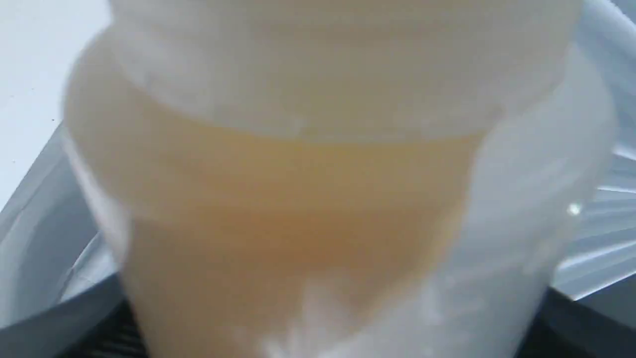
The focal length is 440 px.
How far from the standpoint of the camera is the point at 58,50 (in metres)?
0.321

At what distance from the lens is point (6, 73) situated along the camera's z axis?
0.976ft

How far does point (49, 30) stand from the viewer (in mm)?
299

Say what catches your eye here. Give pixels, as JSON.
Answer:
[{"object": "bottle", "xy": [298, 199]}]

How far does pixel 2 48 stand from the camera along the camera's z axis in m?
0.279

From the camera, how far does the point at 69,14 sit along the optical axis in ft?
0.993

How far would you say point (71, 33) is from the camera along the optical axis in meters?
0.319

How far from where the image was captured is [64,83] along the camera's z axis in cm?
35.3

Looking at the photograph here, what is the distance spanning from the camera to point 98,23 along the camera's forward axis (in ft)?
1.093
